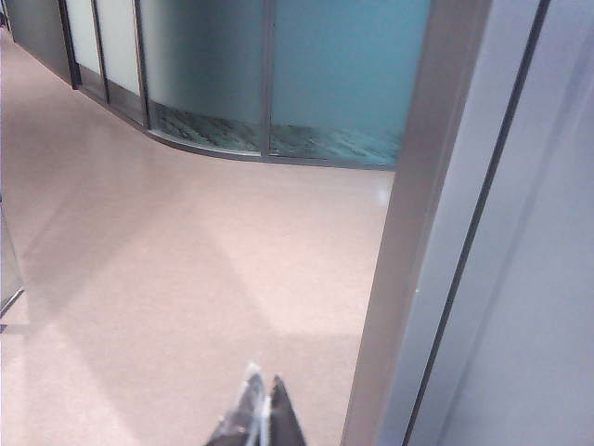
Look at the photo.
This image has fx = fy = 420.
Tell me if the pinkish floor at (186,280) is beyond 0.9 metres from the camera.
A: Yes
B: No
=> A: Yes
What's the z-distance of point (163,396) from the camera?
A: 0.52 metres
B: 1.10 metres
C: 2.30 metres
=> B: 1.10 metres
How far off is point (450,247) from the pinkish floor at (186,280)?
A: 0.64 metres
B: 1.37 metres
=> B: 1.37 metres
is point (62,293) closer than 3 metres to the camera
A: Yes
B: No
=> A: Yes
